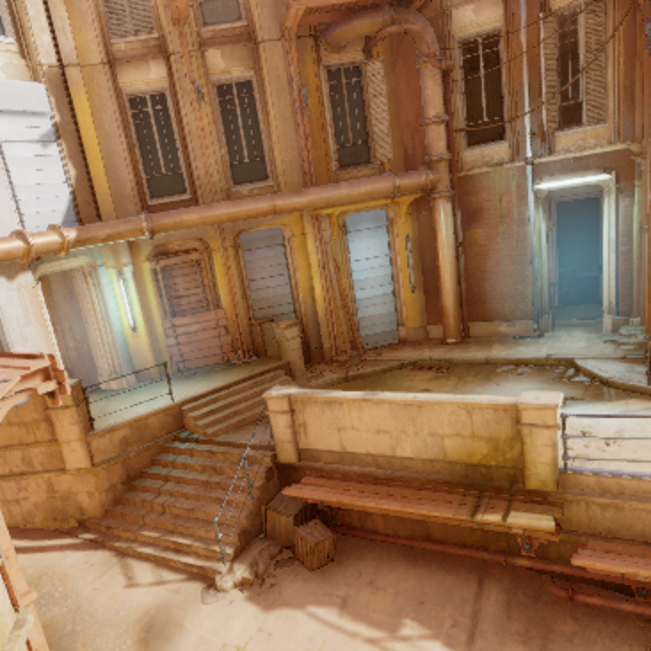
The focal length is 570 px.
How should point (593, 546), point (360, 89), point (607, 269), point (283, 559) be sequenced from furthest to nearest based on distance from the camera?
point (360, 89) > point (607, 269) > point (283, 559) > point (593, 546)

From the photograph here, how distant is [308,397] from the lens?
425 inches

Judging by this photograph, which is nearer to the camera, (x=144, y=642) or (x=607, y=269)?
(x=144, y=642)

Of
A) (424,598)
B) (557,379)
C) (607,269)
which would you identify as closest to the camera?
(424,598)

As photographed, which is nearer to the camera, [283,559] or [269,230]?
[283,559]

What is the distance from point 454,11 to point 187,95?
6.97m

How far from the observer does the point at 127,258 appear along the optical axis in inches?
578

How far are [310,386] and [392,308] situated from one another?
13.1ft

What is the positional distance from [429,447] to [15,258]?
30.1 ft

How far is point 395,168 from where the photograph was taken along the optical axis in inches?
642

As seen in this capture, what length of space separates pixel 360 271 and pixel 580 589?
10.0m

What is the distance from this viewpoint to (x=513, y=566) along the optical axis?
31.6ft

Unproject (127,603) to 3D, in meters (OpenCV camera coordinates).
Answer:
(-3.55, 4.99, 9.56)

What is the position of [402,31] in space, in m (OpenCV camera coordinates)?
(1.74, -6.79, 14.10)

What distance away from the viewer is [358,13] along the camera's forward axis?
47.2 feet

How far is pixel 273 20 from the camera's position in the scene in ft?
48.6

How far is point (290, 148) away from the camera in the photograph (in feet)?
50.7

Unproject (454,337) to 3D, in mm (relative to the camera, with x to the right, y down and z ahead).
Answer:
(3551, 404, 16216)

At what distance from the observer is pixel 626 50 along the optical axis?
539 inches

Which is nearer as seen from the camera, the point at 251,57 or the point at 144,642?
the point at 144,642

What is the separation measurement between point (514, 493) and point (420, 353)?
685 centimetres

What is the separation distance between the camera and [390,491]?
33.1 ft

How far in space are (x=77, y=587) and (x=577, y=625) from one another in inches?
342
